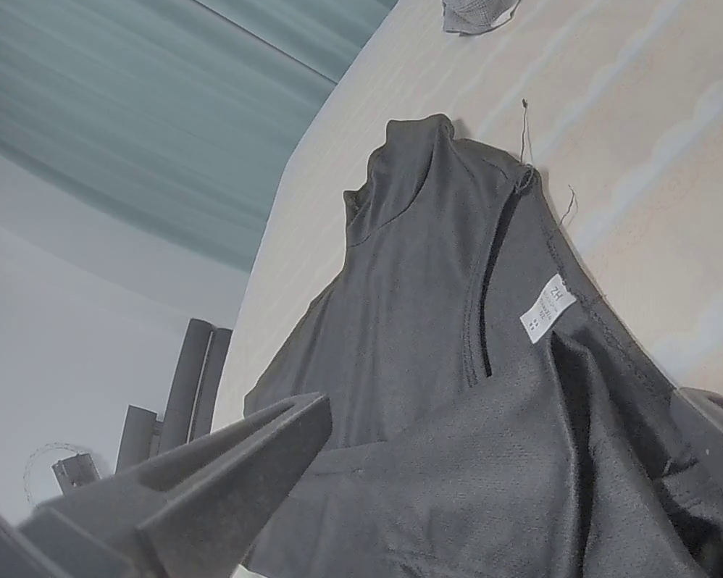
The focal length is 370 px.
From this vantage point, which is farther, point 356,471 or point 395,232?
point 395,232

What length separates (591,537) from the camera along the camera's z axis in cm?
11.4

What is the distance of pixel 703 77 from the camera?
106 mm

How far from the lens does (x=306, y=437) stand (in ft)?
0.32

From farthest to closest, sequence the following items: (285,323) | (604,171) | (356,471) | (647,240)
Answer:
(285,323)
(356,471)
(604,171)
(647,240)

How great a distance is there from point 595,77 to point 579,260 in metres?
0.12

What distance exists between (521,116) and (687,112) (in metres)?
0.13

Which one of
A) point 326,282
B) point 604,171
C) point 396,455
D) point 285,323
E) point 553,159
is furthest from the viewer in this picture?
point 285,323

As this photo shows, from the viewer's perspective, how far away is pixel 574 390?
0.460 ft

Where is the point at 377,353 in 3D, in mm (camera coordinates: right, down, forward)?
(12, 52, 313)

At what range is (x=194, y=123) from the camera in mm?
1881

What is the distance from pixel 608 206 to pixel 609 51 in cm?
11.6

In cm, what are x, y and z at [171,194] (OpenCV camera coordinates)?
(-121.1, -52.9, 231.0)

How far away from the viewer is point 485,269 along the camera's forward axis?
21.5 cm

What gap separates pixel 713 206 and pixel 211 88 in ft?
6.74

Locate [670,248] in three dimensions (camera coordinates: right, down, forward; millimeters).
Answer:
(122, -12, 116)

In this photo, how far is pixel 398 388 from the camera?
27.1 centimetres

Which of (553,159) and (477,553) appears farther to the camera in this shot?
(553,159)

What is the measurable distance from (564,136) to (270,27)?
5.544 feet

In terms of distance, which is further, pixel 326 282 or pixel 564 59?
pixel 326 282

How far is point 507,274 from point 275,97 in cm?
183.5

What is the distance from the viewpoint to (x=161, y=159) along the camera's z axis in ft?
6.88

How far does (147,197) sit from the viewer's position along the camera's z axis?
7.645 ft
